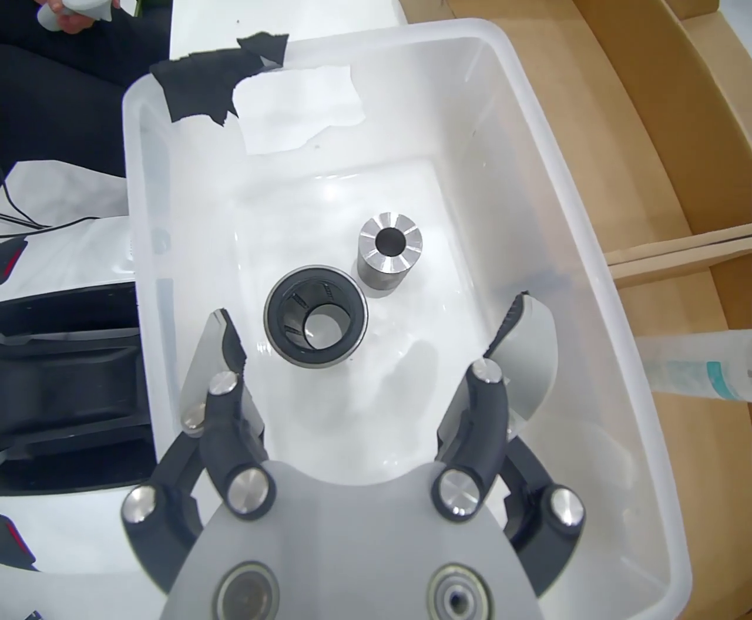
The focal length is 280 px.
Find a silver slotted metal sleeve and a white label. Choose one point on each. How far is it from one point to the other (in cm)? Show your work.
Silver slotted metal sleeve: at (390, 248), depth ≈ 16.6 cm
White label: at (299, 104), depth ≈ 15.7 cm
Offset in the image plane ≈ 9.7 cm
Depth offset = 16.6 - 15.7 = 0.9 cm
Straight-line distance = √(offset in the image plane² + depth offset²) = √(9.7² + 0.9²) = 9.7 cm
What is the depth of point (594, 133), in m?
0.239
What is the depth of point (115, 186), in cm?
85.1
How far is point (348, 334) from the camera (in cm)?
13.7
